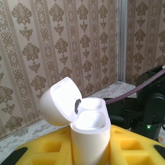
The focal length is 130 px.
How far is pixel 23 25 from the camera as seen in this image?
500mm

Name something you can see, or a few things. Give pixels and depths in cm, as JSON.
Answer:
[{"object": "white charging case", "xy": [93, 148], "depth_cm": 6.3}]

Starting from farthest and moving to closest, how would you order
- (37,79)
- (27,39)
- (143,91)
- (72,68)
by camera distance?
(72,68)
(37,79)
(27,39)
(143,91)

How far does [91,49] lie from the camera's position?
2.416 ft

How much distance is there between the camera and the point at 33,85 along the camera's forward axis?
584mm

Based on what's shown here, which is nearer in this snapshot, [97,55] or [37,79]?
[37,79]

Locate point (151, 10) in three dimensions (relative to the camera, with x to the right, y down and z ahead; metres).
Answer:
(0.356, -0.368, 0.668)

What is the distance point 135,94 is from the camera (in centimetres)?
72.2

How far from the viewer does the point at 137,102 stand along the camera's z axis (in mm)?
238

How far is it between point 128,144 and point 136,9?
0.836 metres

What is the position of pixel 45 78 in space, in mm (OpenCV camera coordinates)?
(-166, -16, 611)

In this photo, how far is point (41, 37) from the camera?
1.813ft

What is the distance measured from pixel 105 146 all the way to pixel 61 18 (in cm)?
61.3

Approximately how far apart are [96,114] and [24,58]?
20.59 inches

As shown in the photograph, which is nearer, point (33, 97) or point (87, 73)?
point (33, 97)

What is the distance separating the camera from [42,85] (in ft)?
2.000

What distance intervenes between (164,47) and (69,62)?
1.638 feet

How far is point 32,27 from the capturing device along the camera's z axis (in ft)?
1.710
